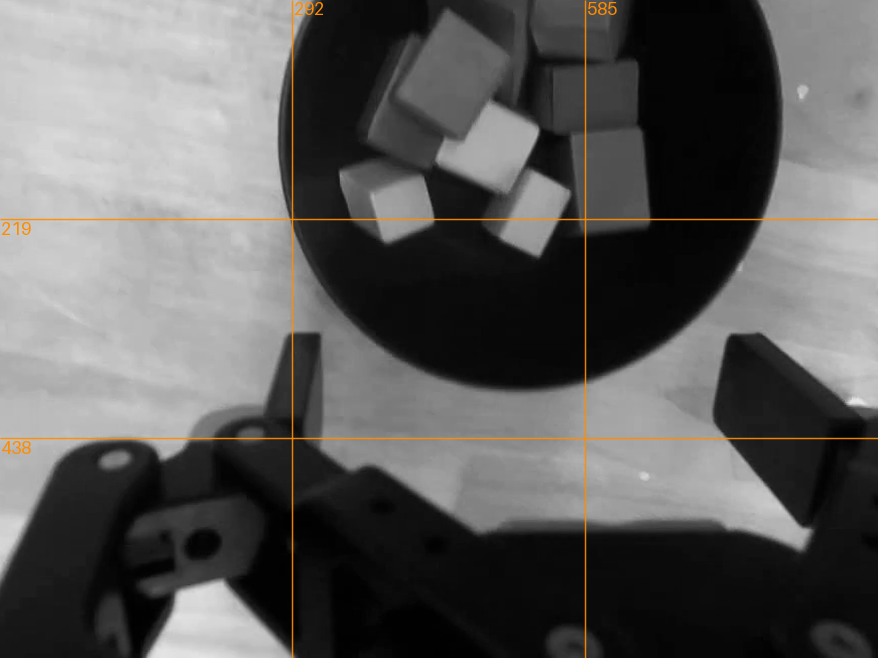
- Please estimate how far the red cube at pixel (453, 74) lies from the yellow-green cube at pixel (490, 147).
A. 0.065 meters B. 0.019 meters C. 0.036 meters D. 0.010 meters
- C
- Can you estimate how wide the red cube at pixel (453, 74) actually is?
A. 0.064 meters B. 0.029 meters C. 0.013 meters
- B
